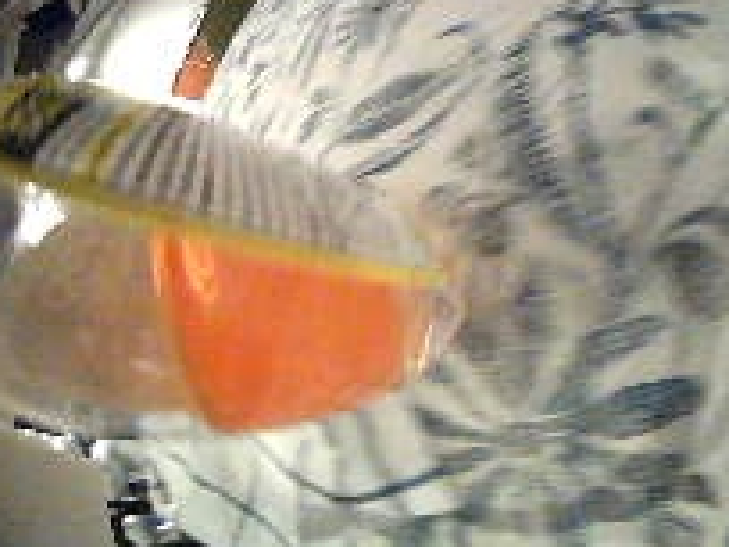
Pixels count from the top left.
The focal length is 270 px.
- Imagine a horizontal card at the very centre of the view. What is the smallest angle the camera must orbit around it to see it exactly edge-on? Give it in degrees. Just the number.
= 46
